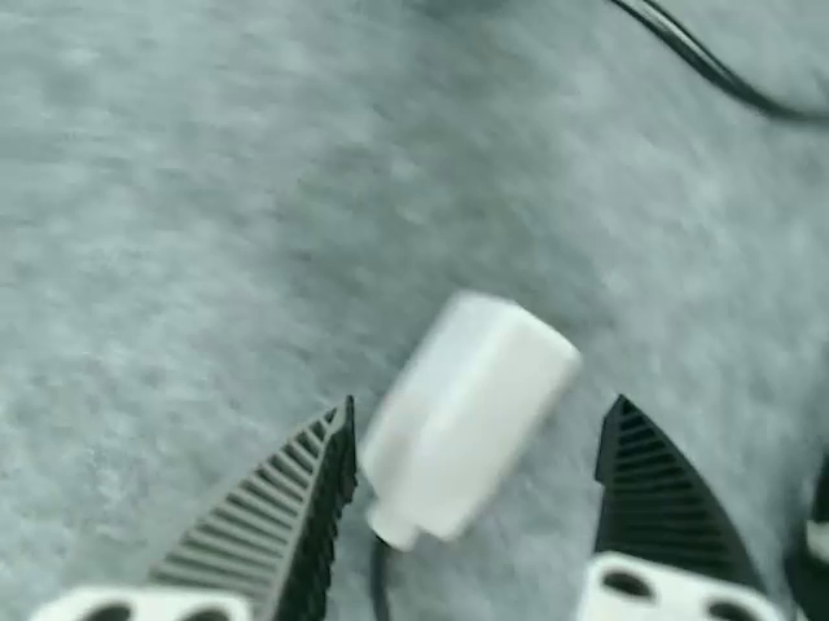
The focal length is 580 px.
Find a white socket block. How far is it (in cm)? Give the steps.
Pixel: (490, 368)
Opposite edges: (378, 535), (529, 313)
Apparent size = √((529 − 378)² + (535 − 313)²) = 268 px
Physical size ≈ 6.0 cm
Distance = focal length × physical size / apparent size = 580 × 6.0 / 268 = 13.0 cm
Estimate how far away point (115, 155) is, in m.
0.13
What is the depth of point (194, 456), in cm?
13.3
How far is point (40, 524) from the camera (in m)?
0.13
